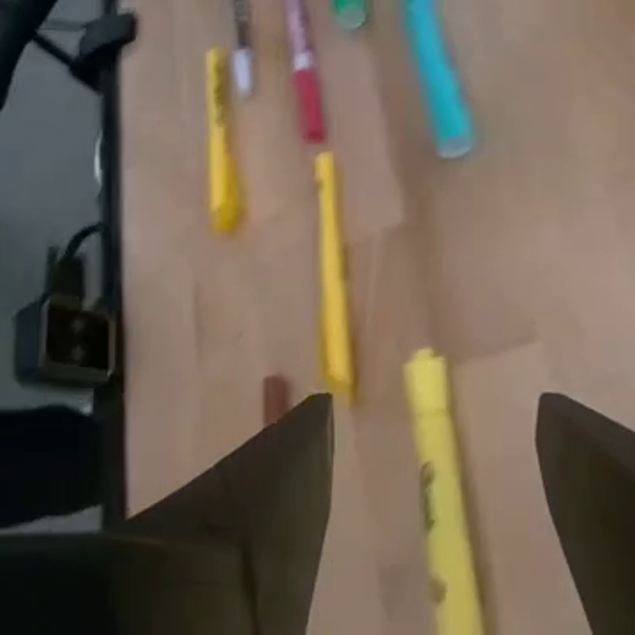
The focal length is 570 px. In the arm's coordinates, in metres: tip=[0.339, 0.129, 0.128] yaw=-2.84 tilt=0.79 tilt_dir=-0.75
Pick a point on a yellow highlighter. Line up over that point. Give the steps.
Yellow highlighter: at (441, 498)
Spot straight below the gripper: (566, 460)
Error right in the picture ≈ -0.047 m
Error up in the picture ≈ -0.015 m
Picture right, in the arm's axes = (cos(yaw), sin(yaw)) = (cos(-2.84), sin(-2.84)) = (-0.955, -0.297)
Picture up, in the arm's axes = (-sin(yaw), cos(yaw)) = (0.297, -0.955)
Move = error right × picture right + error up × picture up = -0.047 × (-0.955, -0.297) + (-0.015) × (0.297, -0.955) = (0.040, 0.028) m
Goal = tip + move = (0.339, 0.129) + (0.040, 0.028) = (0.379, 0.157) m
Distance to move = √(0.040² + 0.028²) = 0.049 m
Lined up before moving (within 0.02 m)? 0.049 ≥ 0.02, so no
